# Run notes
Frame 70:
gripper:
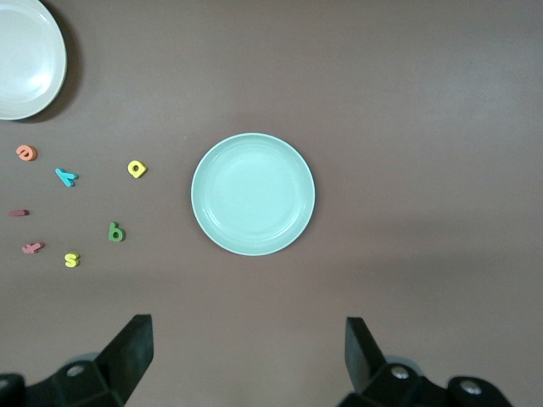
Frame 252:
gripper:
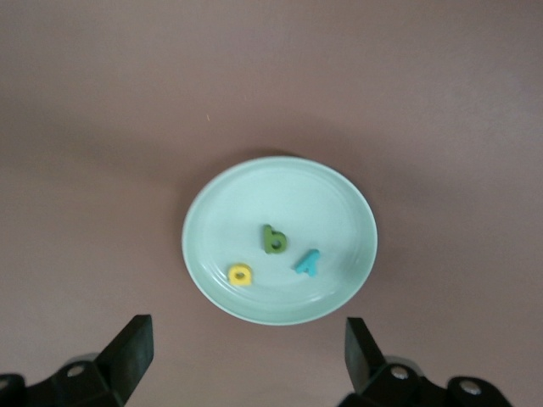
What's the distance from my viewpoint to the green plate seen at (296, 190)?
Approximately 33.2 centimeters
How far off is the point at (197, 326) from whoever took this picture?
Approximately 41.3 centimeters
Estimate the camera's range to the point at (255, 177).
Approximately 32.4 centimeters
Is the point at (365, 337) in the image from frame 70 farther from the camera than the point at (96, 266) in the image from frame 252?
No
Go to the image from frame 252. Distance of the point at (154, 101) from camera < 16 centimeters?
No
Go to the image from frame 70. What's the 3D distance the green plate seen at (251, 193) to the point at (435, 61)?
Approximately 35.9 centimeters
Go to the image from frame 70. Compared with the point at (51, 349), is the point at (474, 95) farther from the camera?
No
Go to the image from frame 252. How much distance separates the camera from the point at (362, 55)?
Approximately 28.9 centimeters
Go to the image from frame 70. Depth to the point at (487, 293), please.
Approximately 57.3 centimeters
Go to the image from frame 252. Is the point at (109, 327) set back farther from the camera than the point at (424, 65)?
Yes
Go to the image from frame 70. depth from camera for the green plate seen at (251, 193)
Approximately 54.8 centimeters
